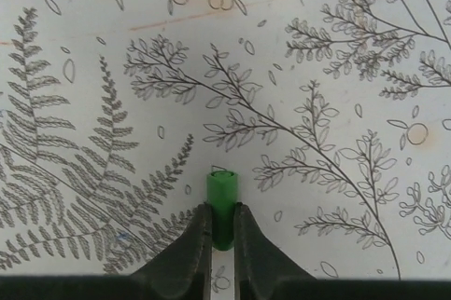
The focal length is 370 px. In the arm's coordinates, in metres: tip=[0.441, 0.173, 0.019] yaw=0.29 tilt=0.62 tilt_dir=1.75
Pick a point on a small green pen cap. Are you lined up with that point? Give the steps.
Small green pen cap: at (222, 182)
Spot straight below the gripper: (224, 212)
Offset right in the image ≈ -0.001 m
Offset up in the image ≈ 0.014 m
Image right, in the arm's axes = (cos(yaw), sin(yaw)) = (cos(0.29), sin(0.29)) = (0.958, 0.286)
Image up, in the arm's axes = (-sin(yaw), cos(yaw)) = (-0.286, 0.958)
Move = offset right * image right + offset up * image up = -0.001 * (0.958, 0.286) + 0.014 * (-0.286, 0.958) = (-0.005, 0.013) m
Goal = tip + move = (0.441, 0.173) + (-0.005, 0.013) = (0.436, 0.186) m
Length of the move = sqrt((-0.005)^2 + 0.013^2) = 0.014 m
Lined up (within 0.02 m)? 0.014 < 0.02, so yes
